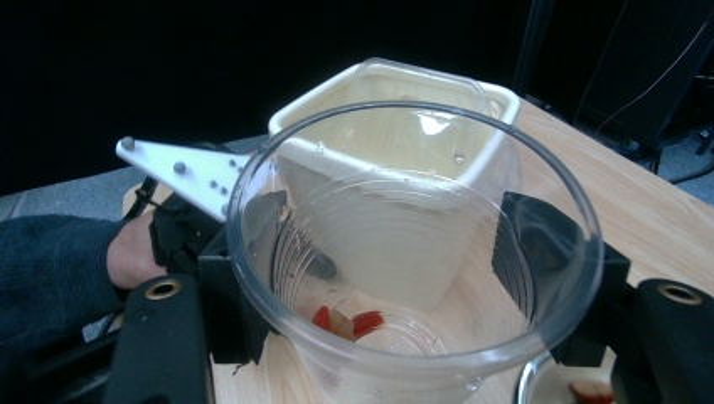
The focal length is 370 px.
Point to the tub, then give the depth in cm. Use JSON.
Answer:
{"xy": [404, 76], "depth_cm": 34.3}

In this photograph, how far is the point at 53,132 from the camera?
116.2cm

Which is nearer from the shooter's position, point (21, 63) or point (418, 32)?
point (21, 63)

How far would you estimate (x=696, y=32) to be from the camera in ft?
3.440

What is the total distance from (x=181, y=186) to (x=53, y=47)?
1174mm

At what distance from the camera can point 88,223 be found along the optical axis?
0.996ft

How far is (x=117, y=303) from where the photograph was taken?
0.956 feet

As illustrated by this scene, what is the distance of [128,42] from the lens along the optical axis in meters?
1.060

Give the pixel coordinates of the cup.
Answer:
(388, 253)

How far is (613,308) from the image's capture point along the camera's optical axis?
7.1cm

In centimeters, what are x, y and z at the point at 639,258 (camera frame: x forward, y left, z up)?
(34.9, -27.2, -5.5)

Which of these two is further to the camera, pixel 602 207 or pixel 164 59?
pixel 164 59

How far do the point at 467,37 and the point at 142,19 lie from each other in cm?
110.5

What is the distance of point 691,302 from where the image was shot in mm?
63

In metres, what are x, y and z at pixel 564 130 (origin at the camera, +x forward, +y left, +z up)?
(0.519, -0.298, 0.102)

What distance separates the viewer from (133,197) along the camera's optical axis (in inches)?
17.58

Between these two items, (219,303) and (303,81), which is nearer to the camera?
(219,303)

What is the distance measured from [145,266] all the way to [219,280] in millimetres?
235

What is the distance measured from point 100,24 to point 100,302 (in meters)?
1.055
